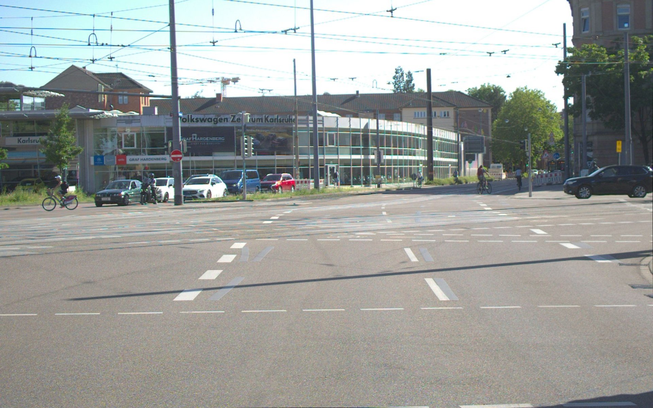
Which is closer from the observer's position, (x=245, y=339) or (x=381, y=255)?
(x=245, y=339)

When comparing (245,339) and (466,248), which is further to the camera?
(466,248)

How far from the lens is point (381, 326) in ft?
40.1

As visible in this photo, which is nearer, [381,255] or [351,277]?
[351,277]

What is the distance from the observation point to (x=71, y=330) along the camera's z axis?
38.9ft

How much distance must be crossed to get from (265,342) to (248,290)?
5.04 meters

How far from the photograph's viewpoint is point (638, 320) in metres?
12.7

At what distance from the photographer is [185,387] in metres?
8.50

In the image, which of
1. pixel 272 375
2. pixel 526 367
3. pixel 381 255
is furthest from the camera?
pixel 381 255

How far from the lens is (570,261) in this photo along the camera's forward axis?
2065cm

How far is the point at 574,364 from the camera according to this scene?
9704 mm

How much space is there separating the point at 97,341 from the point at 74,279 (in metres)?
6.73

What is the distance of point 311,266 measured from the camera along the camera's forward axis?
64.3ft

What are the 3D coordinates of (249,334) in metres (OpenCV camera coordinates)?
(-0.73, 1.31, 11.46)

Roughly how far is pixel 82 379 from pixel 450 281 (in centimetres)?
870

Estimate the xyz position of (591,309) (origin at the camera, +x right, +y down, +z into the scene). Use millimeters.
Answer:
(3137, 1282, 13656)

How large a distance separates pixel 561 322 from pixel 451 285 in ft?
13.5

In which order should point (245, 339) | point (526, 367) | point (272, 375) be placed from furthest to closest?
point (245, 339) > point (526, 367) > point (272, 375)

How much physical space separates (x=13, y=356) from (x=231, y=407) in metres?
3.09

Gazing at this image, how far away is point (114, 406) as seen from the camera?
7.84 metres

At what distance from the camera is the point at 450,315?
515 inches

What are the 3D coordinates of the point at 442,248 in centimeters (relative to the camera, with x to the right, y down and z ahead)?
(238, 97, 2337)

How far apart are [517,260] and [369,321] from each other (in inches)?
344
